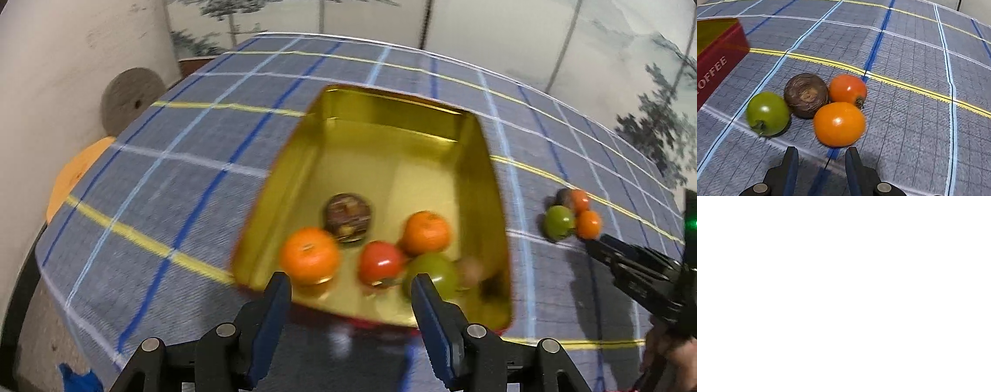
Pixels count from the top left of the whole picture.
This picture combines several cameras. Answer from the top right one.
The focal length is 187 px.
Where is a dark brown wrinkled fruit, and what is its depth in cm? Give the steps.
Location: (806, 94)
Endpoints: (790, 109), (821, 78)
Size in pixels = √((821 - 790)² + (109 - 78)²) = 44 px
Actual size ≈ 3.9 cm
Depth = focal length × actual size / size in pixels = 187 × 3.9 / 44 = 16.6 cm
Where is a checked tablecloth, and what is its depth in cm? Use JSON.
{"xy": [959, 68], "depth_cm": 20.0}
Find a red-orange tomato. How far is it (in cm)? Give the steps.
Location: (848, 89)
Endpoints: (828, 85), (867, 94)
Size in pixels = √((867 - 828)² + (94 - 85)²) = 40 px
Actual size ≈ 3.4 cm
Depth = focal length × actual size / size in pixels = 187 × 3.4 / 40 = 15.9 cm
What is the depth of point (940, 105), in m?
0.165
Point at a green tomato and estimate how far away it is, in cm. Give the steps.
Location: (767, 113)
Endpoints: (757, 94), (777, 135)
Size in pixels = √((777 - 757)² + (135 - 94)²) = 46 px
Actual size ≈ 3.7 cm
Depth = focal length × actual size / size in pixels = 187 × 3.7 / 46 = 15.0 cm
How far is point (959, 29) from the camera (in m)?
0.273
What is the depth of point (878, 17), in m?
0.293
